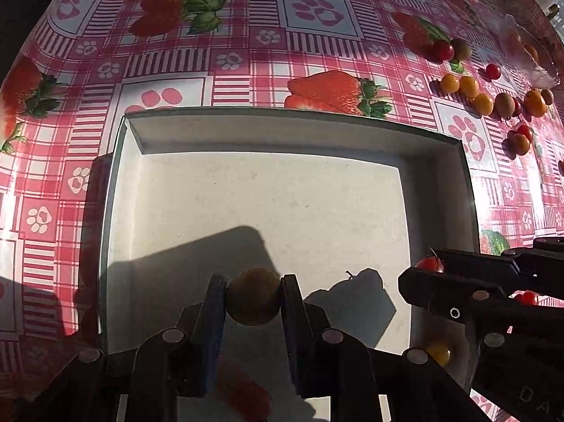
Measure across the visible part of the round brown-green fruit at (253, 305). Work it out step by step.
Real size ≈ 2.5 cm
Endpoints: (253, 267), (253, 326)
Apparent size = 326 − 267 = 59 px
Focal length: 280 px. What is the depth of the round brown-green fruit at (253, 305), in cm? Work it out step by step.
Distance from the camera = focal length × real size ÷ apparent size = 280 × 2.5 ÷ 59 = 11.9 cm
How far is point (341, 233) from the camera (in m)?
0.16
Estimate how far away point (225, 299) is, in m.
0.11
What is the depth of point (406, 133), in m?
0.15
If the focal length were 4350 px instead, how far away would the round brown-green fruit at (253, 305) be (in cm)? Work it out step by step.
Distance from the camera = focal length × real size ÷ apparent size = 4350 × 2.5 ÷ 59 = 184.3 cm
